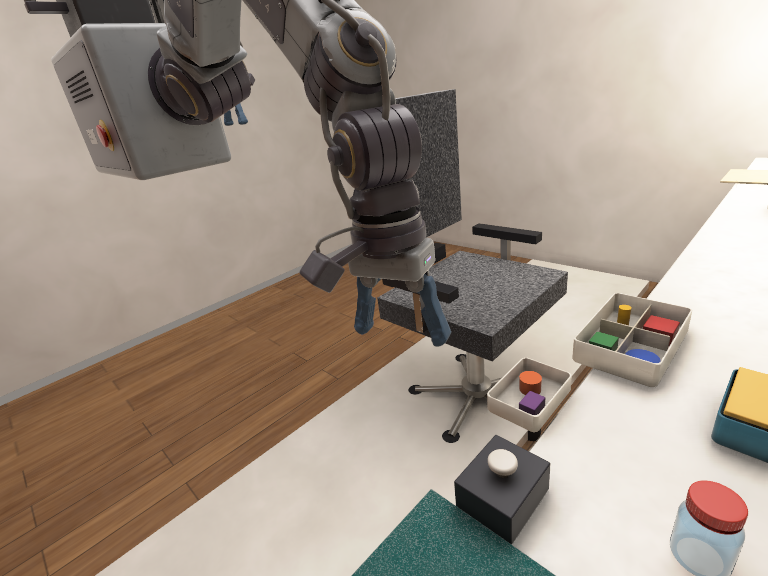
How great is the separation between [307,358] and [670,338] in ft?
5.771

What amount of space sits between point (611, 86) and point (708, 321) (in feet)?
6.317

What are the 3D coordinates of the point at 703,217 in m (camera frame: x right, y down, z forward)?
(1.693, -0.374, 2.200)

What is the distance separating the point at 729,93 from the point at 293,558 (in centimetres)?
263.9

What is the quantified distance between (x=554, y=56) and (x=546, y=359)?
5.756 feet

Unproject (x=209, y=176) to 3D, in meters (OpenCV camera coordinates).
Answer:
(-1.176, -0.751, 2.798)

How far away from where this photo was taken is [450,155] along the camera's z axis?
1593 mm

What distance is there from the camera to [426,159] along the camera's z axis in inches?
59.06

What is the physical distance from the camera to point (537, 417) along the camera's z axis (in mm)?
624

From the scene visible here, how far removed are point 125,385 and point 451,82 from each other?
9.150 ft

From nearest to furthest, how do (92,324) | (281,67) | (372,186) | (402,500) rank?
(372,186)
(402,500)
(92,324)
(281,67)

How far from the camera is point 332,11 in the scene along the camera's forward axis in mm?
325

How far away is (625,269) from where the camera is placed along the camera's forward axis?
258.4cm

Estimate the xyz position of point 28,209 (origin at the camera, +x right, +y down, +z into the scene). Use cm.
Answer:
(-186.7, -41.2, 218.1)

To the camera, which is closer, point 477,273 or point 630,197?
point 477,273

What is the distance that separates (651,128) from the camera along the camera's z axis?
2.207 m

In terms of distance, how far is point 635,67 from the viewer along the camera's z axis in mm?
2153

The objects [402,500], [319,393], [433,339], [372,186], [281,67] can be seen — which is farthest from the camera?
[281,67]

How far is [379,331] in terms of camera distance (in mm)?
2386

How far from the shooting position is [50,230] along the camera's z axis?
2.264 meters

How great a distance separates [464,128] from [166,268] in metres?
2.267

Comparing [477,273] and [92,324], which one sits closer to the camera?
[477,273]

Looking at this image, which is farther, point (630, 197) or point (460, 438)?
point (630, 197)
